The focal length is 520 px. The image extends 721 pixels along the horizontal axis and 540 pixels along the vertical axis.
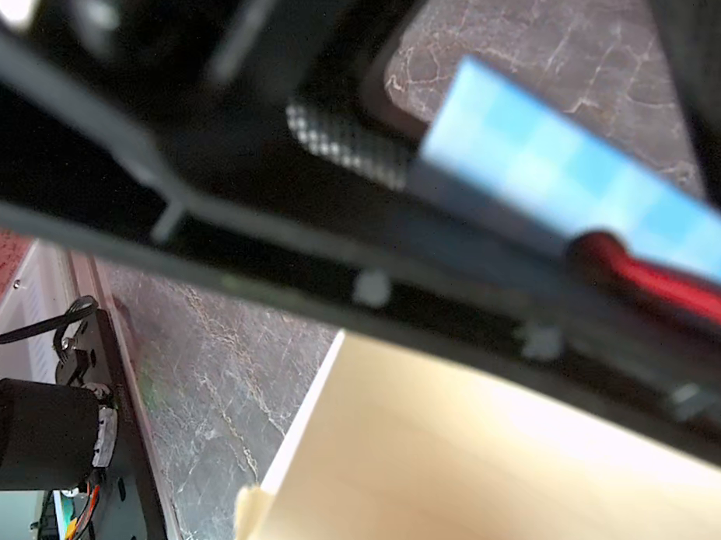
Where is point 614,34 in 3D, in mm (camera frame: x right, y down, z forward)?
(96, -82, 198)

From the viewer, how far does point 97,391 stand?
1.189 feet

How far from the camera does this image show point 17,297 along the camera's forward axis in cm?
57.1

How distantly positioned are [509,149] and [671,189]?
0.55 inches

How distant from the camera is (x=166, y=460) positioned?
322 mm

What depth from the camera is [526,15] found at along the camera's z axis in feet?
0.75

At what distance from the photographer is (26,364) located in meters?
0.50

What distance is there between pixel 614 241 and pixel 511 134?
0.01 m

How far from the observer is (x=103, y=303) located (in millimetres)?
439

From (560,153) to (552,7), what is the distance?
0.21m

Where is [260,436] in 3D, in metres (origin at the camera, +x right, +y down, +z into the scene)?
(-0.050, 0.081, 0.269)

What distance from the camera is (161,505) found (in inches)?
12.36

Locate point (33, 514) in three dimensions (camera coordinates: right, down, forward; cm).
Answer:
(-25.3, 17.9, 41.6)

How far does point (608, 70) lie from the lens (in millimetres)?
195

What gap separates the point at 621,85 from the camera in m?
0.19
